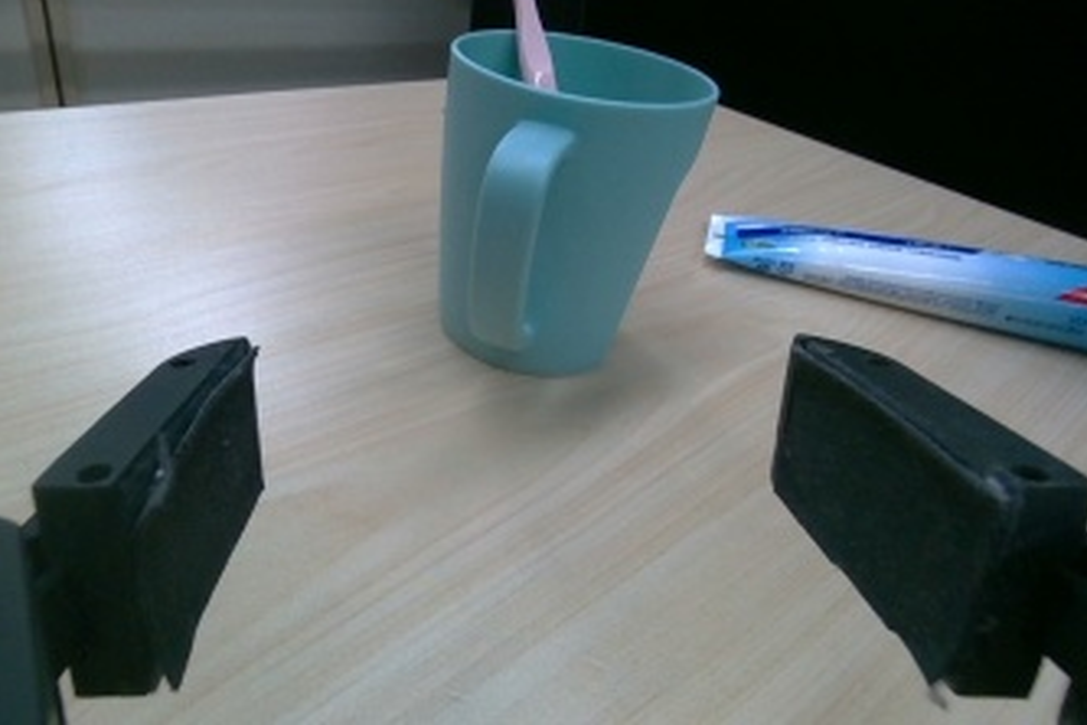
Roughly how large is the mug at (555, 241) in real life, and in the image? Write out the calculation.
Actual size ≈ 12.4 cm
Opposite edges: (534, 374), (589, 42)
Size in pixels = √((589 − 534)² + (374 − 42)²) = 337 px
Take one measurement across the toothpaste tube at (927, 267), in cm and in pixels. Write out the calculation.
Actual size ≈ 3.1 cm
Opposite edges: (919, 308), (932, 244)
Size in pixels = √((932 − 919)² + (308 − 244)²) = 65 px
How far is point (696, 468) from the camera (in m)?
0.223
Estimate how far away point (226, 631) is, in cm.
15.9
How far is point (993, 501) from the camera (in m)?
0.063
